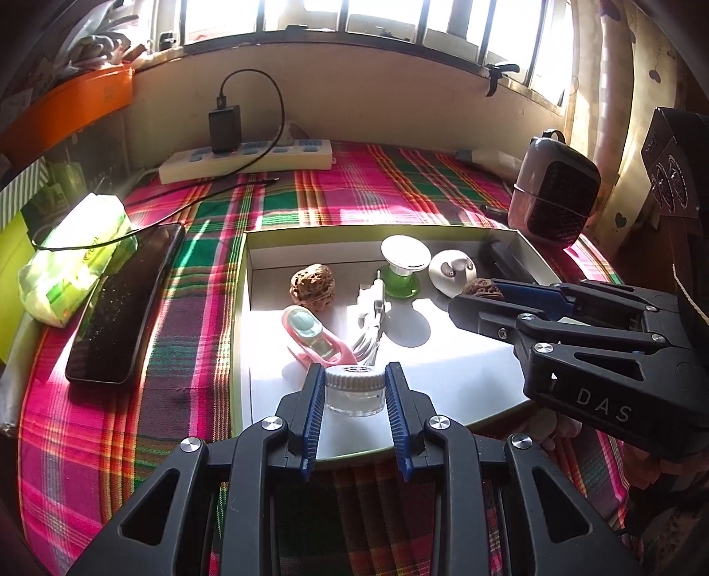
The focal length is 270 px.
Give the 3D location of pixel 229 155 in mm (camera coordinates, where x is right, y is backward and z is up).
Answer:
(-169, -314, 183)

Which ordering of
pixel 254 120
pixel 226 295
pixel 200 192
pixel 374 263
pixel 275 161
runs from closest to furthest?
pixel 226 295 < pixel 374 263 < pixel 200 192 < pixel 275 161 < pixel 254 120

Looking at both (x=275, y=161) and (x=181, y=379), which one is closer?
(x=181, y=379)

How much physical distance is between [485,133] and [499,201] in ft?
0.76

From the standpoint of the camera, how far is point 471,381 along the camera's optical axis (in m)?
0.15

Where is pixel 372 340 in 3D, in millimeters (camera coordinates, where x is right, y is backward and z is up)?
(11, -161, -31)

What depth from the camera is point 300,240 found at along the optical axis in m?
0.19

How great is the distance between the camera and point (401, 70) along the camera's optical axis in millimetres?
368

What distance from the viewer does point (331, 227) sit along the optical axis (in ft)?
0.61

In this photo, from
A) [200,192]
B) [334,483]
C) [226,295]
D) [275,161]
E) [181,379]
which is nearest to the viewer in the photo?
[334,483]

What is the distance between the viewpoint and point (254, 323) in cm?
16.3

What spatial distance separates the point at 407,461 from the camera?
2.60 inches

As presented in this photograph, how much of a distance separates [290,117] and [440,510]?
515 mm

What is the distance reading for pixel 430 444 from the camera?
0.233 ft

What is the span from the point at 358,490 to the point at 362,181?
0.33m

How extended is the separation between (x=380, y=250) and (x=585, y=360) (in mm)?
163

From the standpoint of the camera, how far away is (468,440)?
0.218 feet

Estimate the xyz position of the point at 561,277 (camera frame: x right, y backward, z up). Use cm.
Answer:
(23.6, -24.8, 1.5)

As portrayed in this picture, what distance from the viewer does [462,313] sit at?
13.3 centimetres

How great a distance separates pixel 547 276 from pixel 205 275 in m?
0.28

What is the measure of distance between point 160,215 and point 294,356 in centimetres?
24.3

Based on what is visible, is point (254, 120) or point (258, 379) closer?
point (258, 379)

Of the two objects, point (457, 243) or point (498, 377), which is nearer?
point (498, 377)
